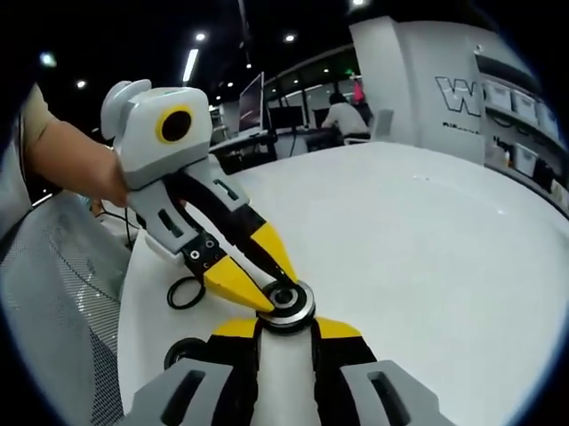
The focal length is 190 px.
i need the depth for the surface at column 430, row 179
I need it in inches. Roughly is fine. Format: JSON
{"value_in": 13}
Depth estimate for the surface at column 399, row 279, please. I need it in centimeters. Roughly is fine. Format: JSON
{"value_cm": 14}
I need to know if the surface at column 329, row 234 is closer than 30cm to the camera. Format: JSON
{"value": true}
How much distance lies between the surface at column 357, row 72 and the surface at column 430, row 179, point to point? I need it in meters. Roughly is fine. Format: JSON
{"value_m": 3.30}
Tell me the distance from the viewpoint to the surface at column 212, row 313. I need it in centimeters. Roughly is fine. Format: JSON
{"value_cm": 14}
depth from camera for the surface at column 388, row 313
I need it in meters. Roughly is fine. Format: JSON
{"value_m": 0.11}
